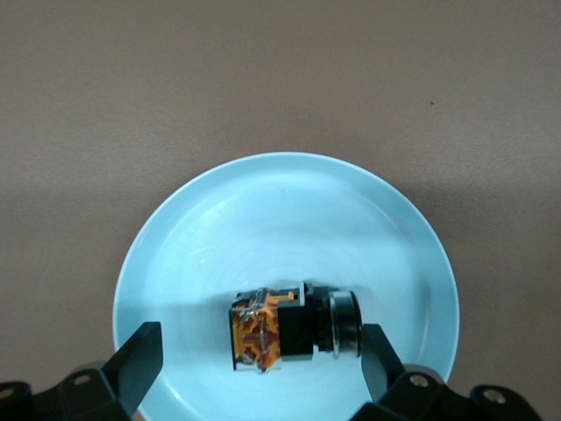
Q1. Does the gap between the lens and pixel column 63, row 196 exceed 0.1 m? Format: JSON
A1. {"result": true}

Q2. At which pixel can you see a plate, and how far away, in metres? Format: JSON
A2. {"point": [175, 228], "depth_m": 0.18}

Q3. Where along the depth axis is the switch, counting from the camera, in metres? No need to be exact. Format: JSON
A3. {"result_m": 0.17}

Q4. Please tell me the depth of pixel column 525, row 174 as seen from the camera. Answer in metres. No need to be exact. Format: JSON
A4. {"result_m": 0.20}

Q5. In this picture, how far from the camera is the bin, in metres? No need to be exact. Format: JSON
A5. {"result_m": null}

